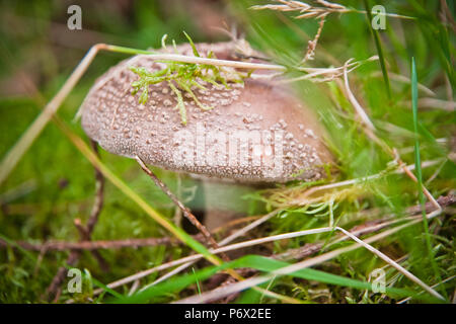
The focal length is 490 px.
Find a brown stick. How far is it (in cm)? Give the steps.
Pixel: (84, 236)
Opposite edges: (54, 301), (96, 145)
Span in pixels = sqrt((96 - 54)^2 + (301 - 145)^2) = 162 px
True span: about 6.4 cm
Distance = focal length * true span / span in pixels = 490 * 6.4 / 162 = 19.4 cm
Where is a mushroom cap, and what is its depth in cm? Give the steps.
Pixel: (213, 135)
Opposite edges: (83, 102), (326, 149)
Span in pixels = sqrt((326 - 83)^2 + (149 - 102)^2) = 248 px
True span: about 8.0 cm
Distance = focal length * true span / span in pixels = 490 * 8.0 / 248 = 15.8 cm
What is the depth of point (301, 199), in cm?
17.3
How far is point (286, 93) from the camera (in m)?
0.173
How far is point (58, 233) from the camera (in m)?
0.237
